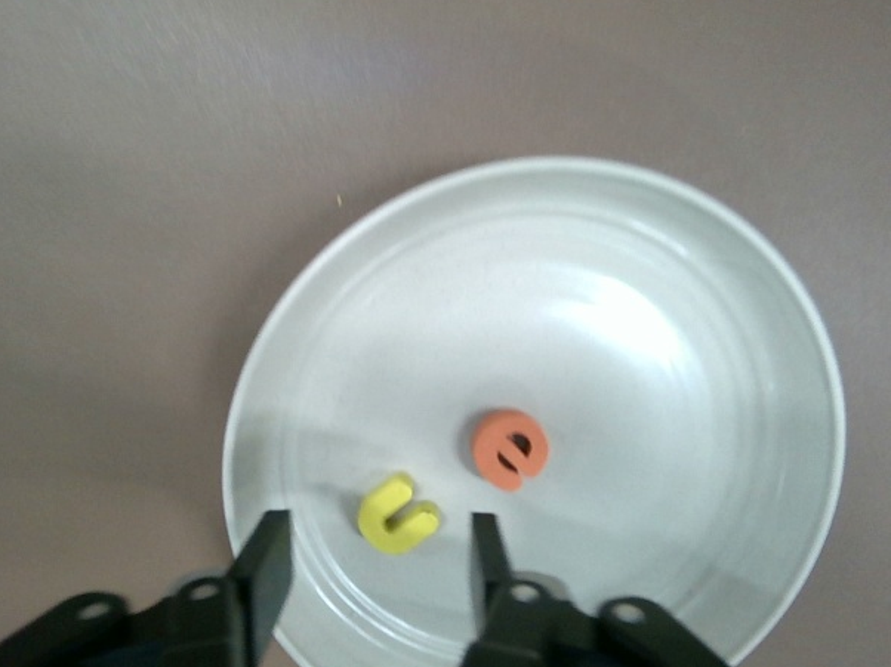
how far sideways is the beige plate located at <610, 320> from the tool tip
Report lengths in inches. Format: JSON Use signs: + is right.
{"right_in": 2.9}

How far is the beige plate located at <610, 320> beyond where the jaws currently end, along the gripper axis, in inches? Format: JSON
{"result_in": 1.4}

